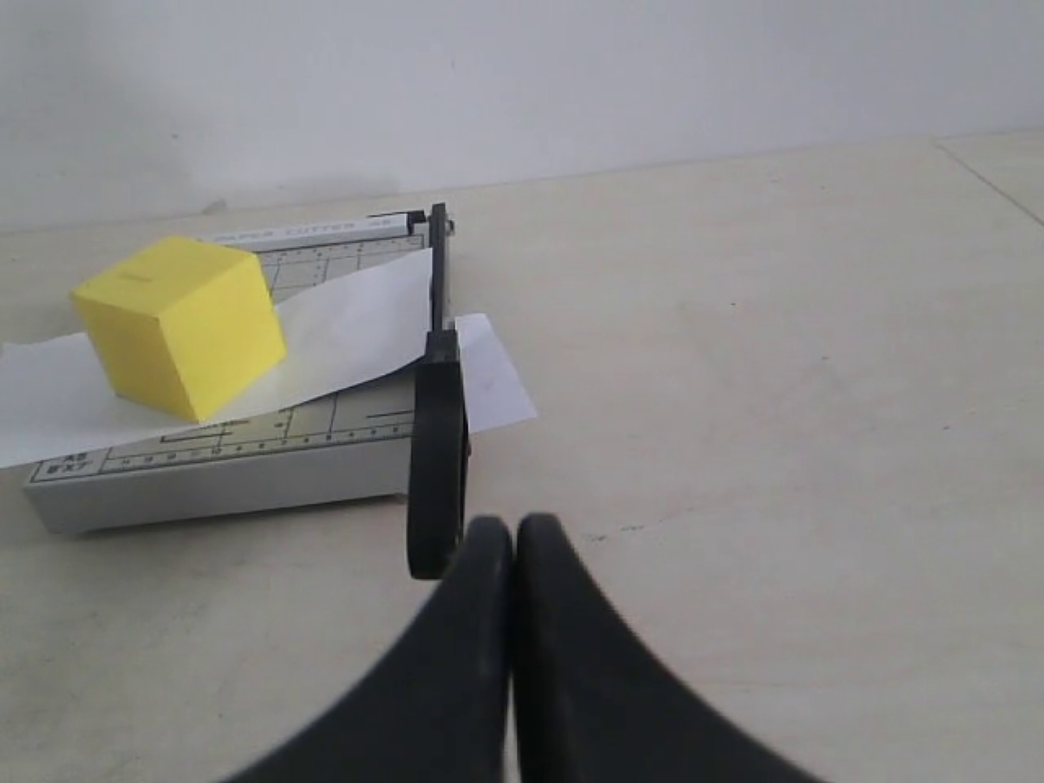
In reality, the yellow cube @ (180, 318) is 8.7 centimeters wide.
